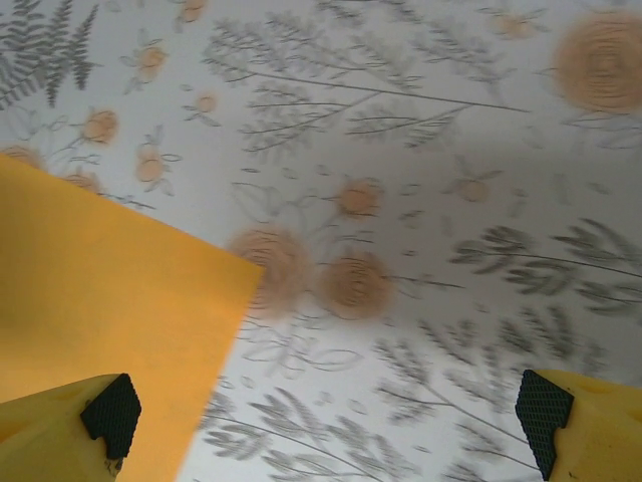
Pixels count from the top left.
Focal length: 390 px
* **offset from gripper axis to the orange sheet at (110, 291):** Left: 102 millimetres, down: 29 millimetres
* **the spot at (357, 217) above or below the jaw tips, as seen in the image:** Above
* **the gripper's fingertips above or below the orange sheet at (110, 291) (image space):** Below
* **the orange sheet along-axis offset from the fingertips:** 90 millimetres
